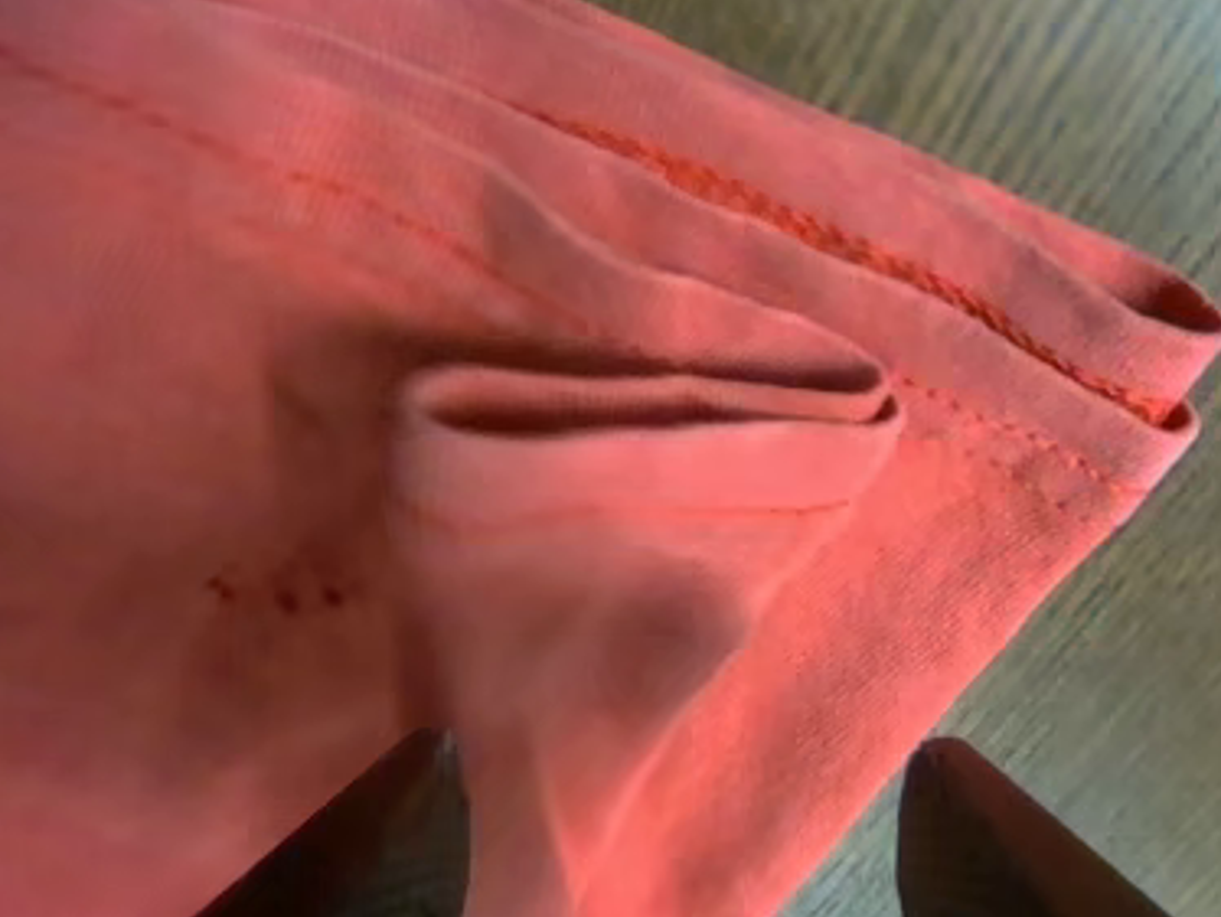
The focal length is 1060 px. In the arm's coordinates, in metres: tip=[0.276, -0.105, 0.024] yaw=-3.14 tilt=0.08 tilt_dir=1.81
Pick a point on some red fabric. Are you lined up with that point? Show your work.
Red fabric: at (324, 367)
Going straight down, the gripper lands at: (678, 575)
Offset right in the picture ≈ -0.037 m
Offset up in the picture ≈ 0.025 m
Picture right, in the arm's axes = (cos(yaw), sin(yaw)) = (cos(-3.14), sin(-3.14)) = (-1.000, -0.002)
Picture up, in the arm's axes = (-sin(yaw), cos(yaw)) = (0.002, -1.000)
Move = offset right × picture right + offset up × picture up = -0.037 × (-1.000, -0.002) + 0.025 × (0.002, -1.000) = (0.037, -0.025) m
New position = tip + move = (0.276, -0.105) + (0.037, -0.025) = (0.313, -0.130) m
Distance to move = √(0.037² + (-0.025)²) = 0.045 m
Lined up (within 0.02 m)? 0.045 ≥ 0.02, so no
